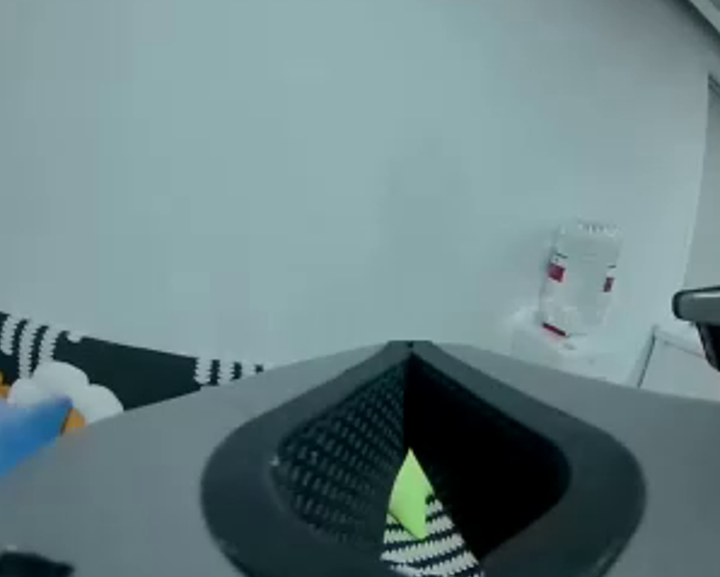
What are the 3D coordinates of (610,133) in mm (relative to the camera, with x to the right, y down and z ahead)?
(1142, -632, 1322)

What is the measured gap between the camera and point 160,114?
2.898ft

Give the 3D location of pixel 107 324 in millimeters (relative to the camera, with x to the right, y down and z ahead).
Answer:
(-747, 150, 1042)

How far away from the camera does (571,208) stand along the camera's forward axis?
1369 millimetres

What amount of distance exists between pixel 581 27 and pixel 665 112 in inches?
30.96

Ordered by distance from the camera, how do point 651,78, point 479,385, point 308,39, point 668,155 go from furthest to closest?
point 668,155
point 651,78
point 308,39
point 479,385

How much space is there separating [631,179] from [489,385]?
6.322 ft

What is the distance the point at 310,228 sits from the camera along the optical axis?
1.104 meters

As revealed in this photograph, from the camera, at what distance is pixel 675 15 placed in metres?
1.249

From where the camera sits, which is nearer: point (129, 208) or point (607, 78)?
point (129, 208)

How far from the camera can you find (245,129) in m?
0.957

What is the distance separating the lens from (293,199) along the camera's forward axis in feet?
3.483

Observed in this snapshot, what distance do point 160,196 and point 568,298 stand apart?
1.411m

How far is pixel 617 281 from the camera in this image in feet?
5.244

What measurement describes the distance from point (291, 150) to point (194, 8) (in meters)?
0.515

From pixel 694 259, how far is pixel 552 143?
1767mm

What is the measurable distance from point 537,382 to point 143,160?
1.112m

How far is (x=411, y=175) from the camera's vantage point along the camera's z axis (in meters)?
1.133

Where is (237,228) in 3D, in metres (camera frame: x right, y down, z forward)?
(-0.356, -0.162, 1.048)

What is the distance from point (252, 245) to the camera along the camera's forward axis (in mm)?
1076

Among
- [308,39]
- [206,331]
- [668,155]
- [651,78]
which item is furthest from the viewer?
[668,155]

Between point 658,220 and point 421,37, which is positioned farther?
point 658,220

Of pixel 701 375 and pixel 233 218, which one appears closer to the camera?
pixel 233 218
